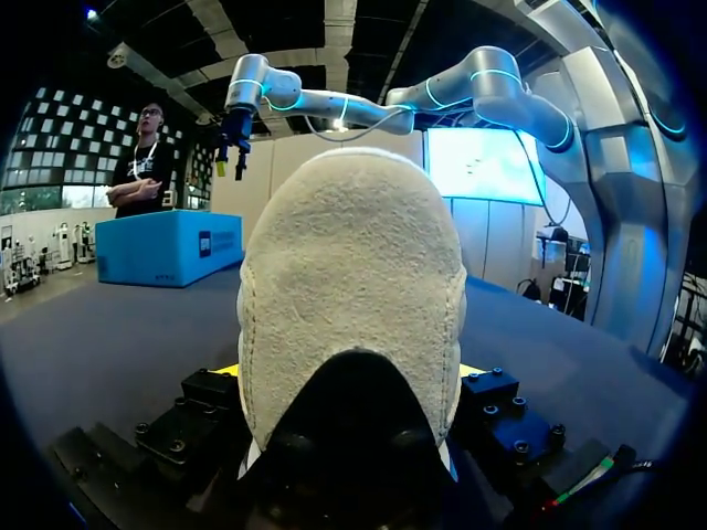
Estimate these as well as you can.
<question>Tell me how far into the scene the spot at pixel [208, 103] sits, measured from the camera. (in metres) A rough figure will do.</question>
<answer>3.50</answer>
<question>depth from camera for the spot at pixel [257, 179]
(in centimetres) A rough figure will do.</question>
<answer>228</answer>
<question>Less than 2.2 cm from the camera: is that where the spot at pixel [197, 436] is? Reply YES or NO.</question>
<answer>NO</answer>
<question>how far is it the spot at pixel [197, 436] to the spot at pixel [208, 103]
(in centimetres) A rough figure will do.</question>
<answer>608</answer>
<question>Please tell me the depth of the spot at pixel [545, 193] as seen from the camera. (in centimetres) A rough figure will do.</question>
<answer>133</answer>
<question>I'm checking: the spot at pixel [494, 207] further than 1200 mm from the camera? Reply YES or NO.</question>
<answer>YES</answer>
